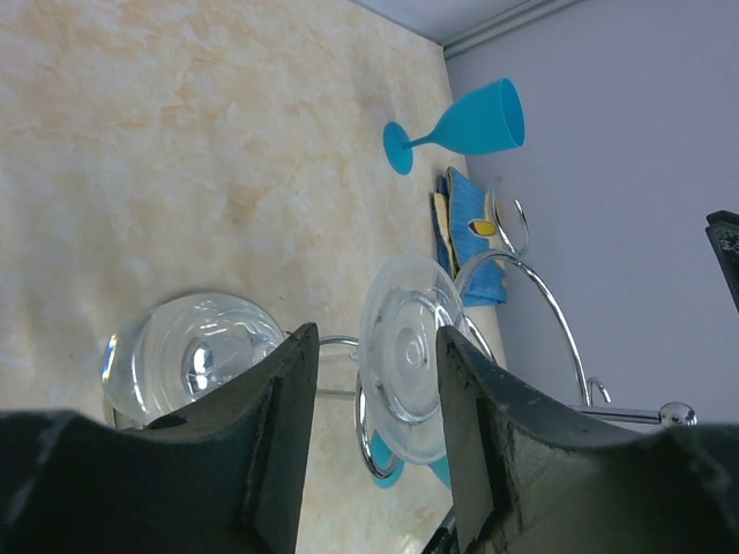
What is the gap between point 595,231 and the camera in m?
0.796

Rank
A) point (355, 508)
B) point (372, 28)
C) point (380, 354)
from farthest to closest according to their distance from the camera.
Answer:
point (372, 28) > point (355, 508) > point (380, 354)

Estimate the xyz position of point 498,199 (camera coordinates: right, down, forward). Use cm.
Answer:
(23.9, -15.3, 87.8)

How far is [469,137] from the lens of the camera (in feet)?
1.790

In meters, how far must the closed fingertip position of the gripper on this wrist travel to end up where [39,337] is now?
0.229

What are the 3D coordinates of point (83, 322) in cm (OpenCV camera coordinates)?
(-18.4, 2.8, 28.2)

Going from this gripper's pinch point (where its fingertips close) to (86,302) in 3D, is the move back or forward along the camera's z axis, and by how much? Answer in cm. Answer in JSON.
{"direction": "forward", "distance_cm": 13.6}

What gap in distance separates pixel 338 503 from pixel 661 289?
2.100ft

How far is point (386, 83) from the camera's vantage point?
24.88 inches

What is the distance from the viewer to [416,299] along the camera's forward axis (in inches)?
6.24

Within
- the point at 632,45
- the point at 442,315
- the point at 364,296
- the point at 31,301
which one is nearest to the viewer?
the point at 442,315

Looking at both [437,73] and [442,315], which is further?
[437,73]

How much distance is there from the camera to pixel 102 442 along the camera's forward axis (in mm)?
40

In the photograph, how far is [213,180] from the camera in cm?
37.5

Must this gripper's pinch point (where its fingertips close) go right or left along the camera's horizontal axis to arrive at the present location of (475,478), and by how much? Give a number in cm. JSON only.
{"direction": "right", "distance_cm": 1.9}

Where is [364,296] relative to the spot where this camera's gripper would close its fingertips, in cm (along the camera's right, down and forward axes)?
(-1.4, 0.2, 37.8)

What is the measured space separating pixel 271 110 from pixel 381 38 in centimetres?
28.4

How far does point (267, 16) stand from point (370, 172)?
20.4 centimetres

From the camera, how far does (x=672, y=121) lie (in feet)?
2.306

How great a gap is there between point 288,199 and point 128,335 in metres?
0.200

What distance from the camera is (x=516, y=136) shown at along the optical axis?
22.50 inches

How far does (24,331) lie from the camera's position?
25.7 centimetres

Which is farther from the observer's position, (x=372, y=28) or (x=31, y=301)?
(x=372, y=28)

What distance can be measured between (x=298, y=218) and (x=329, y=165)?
0.287 feet

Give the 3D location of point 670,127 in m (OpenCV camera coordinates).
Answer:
(0.466, -0.238, 0.705)

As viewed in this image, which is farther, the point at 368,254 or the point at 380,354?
the point at 368,254

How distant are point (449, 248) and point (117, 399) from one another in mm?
497
